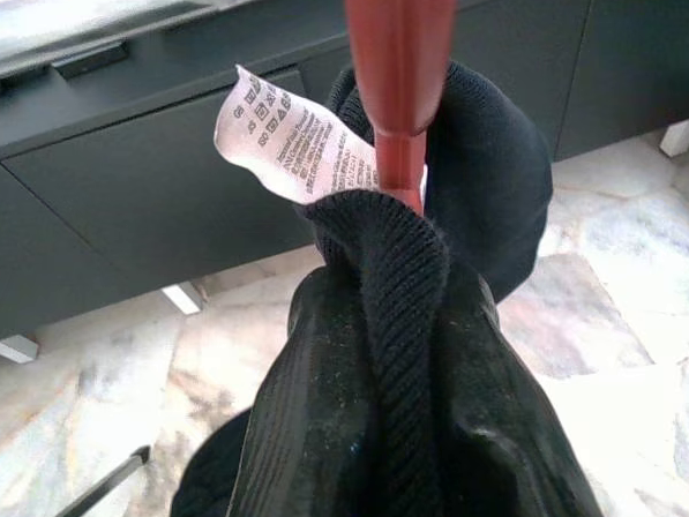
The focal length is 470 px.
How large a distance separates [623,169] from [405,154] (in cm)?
112.9

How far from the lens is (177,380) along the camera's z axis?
0.909m

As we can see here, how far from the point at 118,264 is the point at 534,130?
701mm

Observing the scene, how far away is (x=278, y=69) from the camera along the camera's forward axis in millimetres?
511

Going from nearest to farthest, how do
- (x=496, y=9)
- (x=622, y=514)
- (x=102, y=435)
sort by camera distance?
(x=496, y=9) < (x=622, y=514) < (x=102, y=435)

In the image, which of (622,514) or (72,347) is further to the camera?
(72,347)

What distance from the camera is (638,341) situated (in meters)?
0.794

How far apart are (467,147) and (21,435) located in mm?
1094

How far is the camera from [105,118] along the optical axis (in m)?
0.511

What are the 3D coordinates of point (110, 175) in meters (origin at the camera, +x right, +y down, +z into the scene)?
(-0.282, -0.099, 0.566)

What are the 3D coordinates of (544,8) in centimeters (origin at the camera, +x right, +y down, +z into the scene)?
(21.9, -27.5, 50.4)

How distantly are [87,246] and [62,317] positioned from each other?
0.635 ft

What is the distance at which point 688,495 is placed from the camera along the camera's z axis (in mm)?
660

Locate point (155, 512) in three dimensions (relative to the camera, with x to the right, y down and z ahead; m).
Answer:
(-0.314, 0.423, 0.784)

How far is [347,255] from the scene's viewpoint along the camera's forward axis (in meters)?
0.075

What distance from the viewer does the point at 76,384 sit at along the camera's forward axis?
94.3 cm

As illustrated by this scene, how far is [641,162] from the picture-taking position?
3.314 ft

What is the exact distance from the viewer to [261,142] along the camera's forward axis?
0.308 feet

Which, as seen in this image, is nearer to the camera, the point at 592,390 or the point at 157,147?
the point at 157,147

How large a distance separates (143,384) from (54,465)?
0.199 meters

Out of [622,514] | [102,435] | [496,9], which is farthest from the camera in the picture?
[102,435]

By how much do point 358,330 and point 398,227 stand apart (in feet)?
0.051

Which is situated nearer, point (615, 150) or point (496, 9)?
point (496, 9)
